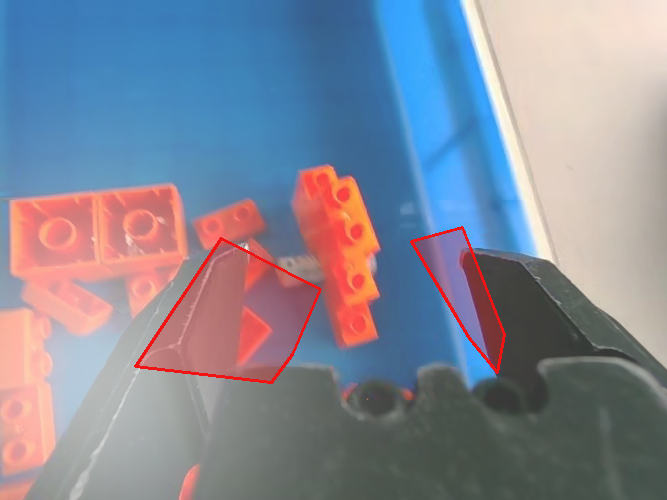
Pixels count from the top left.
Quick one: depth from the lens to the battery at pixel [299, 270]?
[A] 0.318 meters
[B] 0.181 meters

[B] 0.181 meters

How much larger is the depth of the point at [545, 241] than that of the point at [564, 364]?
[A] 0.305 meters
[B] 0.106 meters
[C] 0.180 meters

[C] 0.180 meters

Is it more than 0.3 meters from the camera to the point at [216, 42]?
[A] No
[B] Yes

[A] No

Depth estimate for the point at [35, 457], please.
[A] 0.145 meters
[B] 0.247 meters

[A] 0.145 meters

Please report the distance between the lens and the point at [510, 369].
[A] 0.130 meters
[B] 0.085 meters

[B] 0.085 meters

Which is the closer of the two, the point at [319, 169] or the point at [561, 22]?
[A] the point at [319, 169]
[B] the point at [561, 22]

[A] the point at [319, 169]

